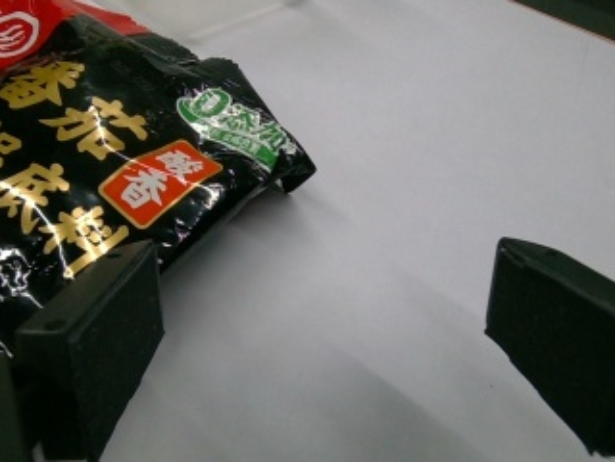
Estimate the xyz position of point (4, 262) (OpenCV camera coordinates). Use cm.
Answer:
(-7.0, 0.7, 9.3)

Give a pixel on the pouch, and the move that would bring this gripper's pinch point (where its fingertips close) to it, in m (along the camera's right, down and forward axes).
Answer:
(54, 164), offset (-0.069, -0.024, -0.008)

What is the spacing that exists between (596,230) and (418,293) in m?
0.096

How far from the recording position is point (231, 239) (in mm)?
143

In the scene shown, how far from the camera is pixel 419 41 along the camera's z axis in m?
0.270

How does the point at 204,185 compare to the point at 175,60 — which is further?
the point at 175,60

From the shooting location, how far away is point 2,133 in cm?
10.7

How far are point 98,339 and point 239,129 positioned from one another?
85mm

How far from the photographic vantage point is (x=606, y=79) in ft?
0.921

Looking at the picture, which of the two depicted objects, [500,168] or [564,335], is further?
[500,168]

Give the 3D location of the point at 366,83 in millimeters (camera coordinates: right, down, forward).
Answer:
(31, -79, 225)

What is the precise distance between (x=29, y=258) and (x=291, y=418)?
7.6 centimetres

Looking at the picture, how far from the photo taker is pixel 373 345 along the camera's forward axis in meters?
0.128

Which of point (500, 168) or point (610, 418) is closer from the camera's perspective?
point (610, 418)

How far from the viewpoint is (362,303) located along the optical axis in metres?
0.137

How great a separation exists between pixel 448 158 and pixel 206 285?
0.128 meters

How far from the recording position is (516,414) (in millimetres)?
123

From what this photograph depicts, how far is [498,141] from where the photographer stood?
8.39 inches
